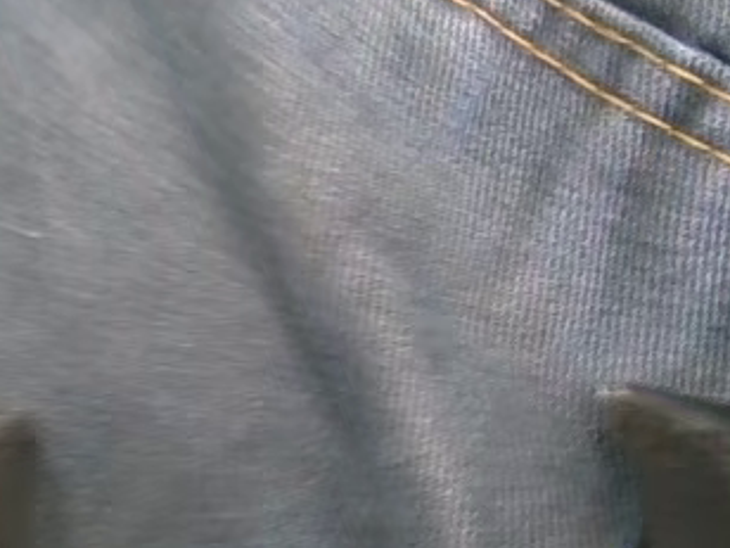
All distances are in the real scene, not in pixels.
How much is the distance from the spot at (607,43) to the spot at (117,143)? Around 2.3 inches.
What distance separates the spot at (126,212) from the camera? Around 4.3 inches.
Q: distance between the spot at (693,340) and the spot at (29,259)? Around 3.0 inches.
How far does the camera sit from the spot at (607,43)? Around 4.3 inches.
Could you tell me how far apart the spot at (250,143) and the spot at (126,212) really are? Around 0.7 inches.
